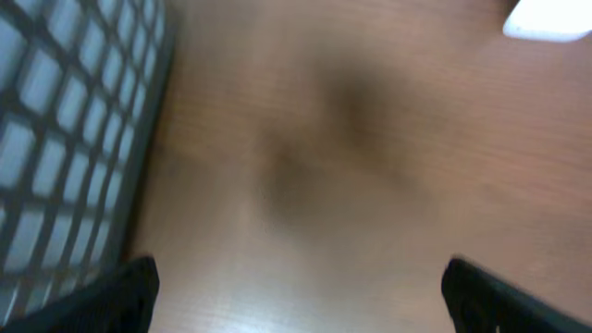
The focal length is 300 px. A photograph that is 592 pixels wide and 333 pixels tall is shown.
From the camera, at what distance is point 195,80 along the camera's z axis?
0.302 m

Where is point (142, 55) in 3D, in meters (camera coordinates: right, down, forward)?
(-0.122, -0.087, 0.234)

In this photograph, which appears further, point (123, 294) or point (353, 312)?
point (353, 312)

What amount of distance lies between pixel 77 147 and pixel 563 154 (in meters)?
0.392

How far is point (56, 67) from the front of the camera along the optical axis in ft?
0.480

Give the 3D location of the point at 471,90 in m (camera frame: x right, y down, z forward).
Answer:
(0.173, -0.077, 0.299)

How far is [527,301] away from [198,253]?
23.9 centimetres

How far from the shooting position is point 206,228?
26.3 cm

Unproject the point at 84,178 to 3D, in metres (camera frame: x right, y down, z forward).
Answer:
(-0.130, 0.007, 0.180)

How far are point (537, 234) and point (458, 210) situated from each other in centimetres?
7.1

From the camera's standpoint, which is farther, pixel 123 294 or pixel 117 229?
pixel 117 229

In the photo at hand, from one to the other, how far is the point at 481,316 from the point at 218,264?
216 mm

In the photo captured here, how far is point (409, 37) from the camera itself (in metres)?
0.316

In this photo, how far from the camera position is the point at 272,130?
28.7cm

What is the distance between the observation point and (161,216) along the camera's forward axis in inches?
10.46

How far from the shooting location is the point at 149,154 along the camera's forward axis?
0.282 m

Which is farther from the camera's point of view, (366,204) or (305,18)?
(305,18)

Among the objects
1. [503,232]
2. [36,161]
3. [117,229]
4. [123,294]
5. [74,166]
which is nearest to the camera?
[123,294]

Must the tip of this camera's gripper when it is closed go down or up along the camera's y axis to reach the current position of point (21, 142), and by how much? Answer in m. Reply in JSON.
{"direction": "up", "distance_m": 0.044}

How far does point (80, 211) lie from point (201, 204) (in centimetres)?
9.8

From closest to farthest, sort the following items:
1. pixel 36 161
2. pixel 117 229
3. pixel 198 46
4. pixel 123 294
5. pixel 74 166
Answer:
pixel 123 294 → pixel 36 161 → pixel 74 166 → pixel 117 229 → pixel 198 46

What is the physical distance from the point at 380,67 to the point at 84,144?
0.262m

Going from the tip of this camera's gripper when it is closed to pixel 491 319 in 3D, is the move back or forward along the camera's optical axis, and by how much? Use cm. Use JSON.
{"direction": "back", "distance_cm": 2.1}

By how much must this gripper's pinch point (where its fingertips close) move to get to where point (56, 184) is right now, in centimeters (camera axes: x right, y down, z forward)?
(-12.7, -2.4, 6.2)

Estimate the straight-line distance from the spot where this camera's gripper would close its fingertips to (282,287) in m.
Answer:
0.169

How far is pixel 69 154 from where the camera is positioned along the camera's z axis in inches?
6.46

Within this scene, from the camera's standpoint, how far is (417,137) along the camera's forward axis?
0.936ft
